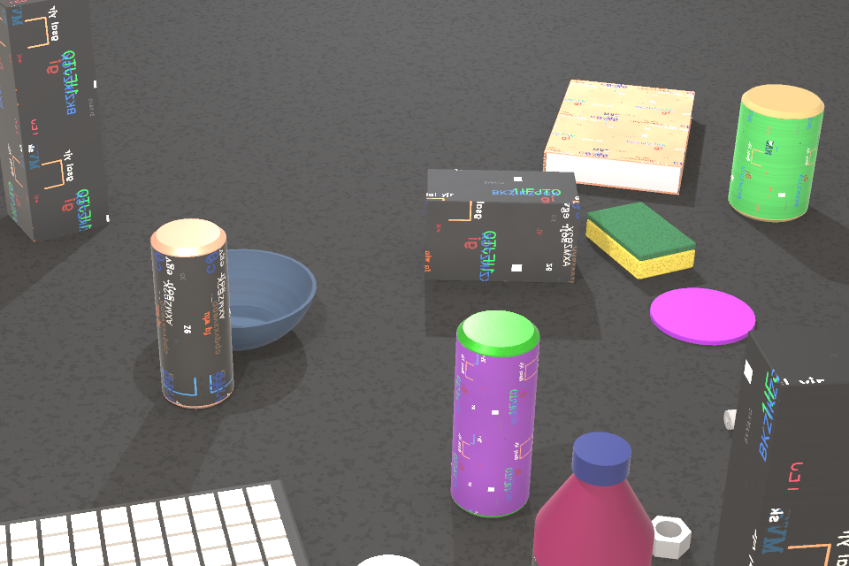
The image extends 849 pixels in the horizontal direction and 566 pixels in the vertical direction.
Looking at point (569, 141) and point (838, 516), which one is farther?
point (569, 141)

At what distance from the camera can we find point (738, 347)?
3.891 feet

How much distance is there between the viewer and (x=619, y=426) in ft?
3.564

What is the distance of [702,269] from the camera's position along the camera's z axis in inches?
51.07

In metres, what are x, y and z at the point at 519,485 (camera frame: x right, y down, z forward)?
(0.063, 0.133, 0.981)

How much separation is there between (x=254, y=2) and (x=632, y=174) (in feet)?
2.191

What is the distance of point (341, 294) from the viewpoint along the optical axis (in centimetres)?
124.7

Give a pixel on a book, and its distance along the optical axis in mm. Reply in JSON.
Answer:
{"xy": [622, 136], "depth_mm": 1469}

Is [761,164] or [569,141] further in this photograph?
[569,141]

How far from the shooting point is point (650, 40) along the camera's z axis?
1.795 m

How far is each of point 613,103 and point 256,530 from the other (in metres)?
0.748

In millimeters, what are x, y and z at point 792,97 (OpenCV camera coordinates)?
(335, -169, 1354)

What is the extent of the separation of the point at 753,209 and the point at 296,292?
448 millimetres

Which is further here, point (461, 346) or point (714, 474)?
point (714, 474)

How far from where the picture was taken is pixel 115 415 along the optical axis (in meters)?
1.086

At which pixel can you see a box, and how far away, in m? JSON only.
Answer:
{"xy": [500, 225], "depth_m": 1.243}

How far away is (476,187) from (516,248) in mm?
62

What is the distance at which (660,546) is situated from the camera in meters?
0.955

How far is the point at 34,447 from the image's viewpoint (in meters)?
1.049
